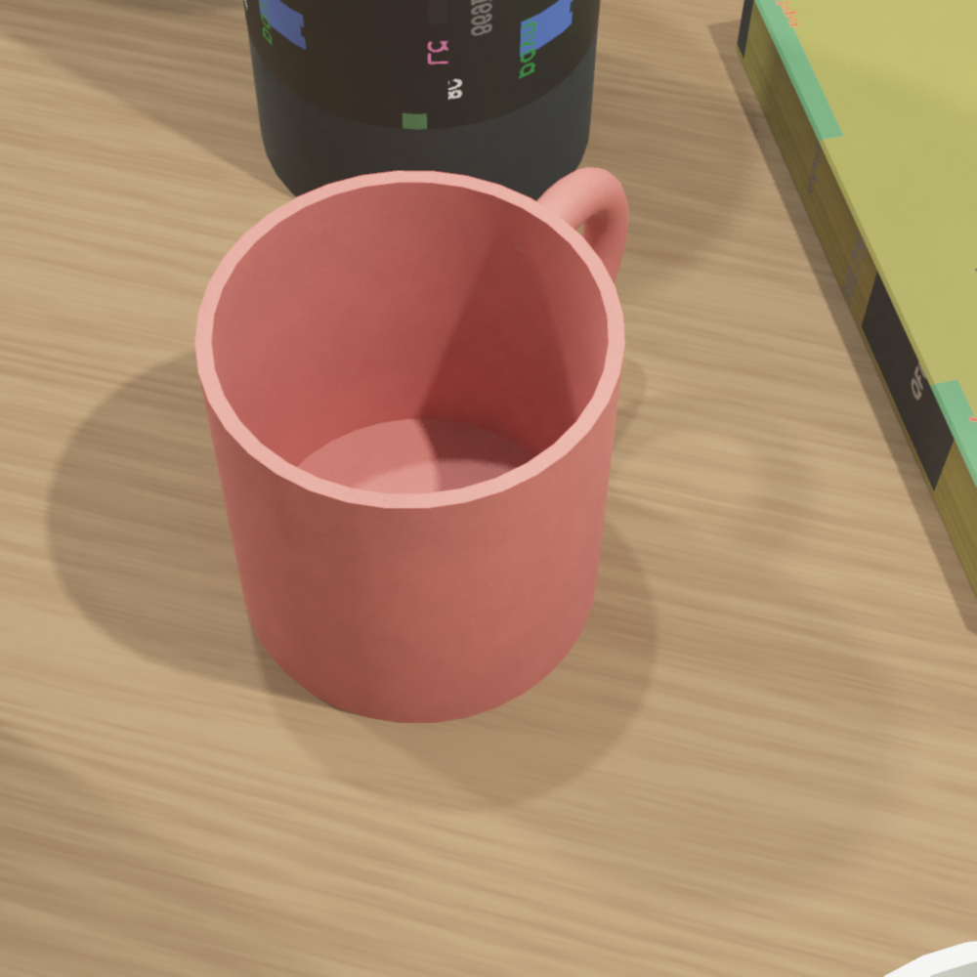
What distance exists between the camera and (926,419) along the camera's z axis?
16.46 inches

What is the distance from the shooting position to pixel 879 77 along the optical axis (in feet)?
1.525

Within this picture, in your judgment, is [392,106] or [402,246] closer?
[402,246]

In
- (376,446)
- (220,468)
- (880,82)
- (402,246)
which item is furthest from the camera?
(880,82)

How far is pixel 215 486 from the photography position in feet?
1.392

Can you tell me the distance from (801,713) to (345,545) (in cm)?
11.7

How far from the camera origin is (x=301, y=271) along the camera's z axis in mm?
373

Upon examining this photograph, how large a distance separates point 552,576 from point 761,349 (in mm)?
114

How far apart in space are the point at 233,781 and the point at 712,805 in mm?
100

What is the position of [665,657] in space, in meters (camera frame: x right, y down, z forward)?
(0.039, 0.037, 0.401)

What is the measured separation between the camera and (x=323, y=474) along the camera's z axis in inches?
16.59

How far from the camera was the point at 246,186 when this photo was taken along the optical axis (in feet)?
1.561

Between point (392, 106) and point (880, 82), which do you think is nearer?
point (392, 106)

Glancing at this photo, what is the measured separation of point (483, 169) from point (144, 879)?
0.187 m

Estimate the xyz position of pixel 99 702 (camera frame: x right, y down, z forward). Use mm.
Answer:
(-83, 46, 393)

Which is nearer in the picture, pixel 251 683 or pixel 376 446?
pixel 251 683

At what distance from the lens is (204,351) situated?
1.114 feet

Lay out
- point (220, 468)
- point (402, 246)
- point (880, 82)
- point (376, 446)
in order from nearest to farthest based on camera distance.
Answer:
point (220, 468) → point (402, 246) → point (376, 446) → point (880, 82)

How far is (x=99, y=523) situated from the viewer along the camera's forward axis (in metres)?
0.418

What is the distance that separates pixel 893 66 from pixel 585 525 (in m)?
0.177

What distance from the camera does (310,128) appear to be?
17.53 inches

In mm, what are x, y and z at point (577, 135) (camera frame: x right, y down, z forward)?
(23, -90, 469)

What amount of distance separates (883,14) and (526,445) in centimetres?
15.7
